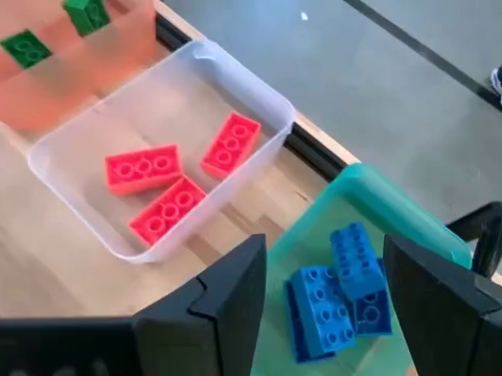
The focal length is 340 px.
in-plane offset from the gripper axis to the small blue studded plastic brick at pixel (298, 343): Left: 1.0 centimetres and down: 15.0 centimetres.
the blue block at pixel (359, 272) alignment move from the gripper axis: Right: 3.7 centimetres and down: 9.7 centimetres.
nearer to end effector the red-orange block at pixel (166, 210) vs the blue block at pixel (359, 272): The blue block.
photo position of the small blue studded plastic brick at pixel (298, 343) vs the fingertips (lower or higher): Lower.
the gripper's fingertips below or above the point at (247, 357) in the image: Above.
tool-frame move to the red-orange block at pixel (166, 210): Left: 12.5 centimetres, down: 6.6 centimetres and forward: 17.3 centimetres.
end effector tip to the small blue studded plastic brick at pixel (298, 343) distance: 18.6 centimetres.
